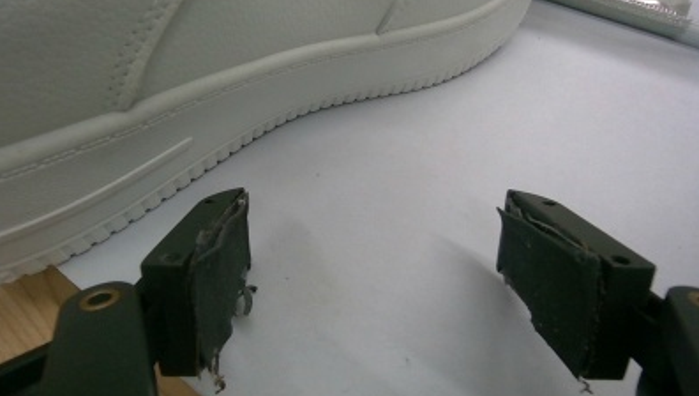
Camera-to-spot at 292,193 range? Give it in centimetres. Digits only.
12.3
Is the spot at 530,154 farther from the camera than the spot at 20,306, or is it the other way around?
spot at 530,154
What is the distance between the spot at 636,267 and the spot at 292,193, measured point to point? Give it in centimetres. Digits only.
9.0
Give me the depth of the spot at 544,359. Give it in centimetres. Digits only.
9.7
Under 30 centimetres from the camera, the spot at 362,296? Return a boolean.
true
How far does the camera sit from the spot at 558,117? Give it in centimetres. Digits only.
15.8
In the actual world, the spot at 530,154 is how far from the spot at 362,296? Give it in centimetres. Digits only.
8.6
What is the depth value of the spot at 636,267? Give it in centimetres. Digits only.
6.1
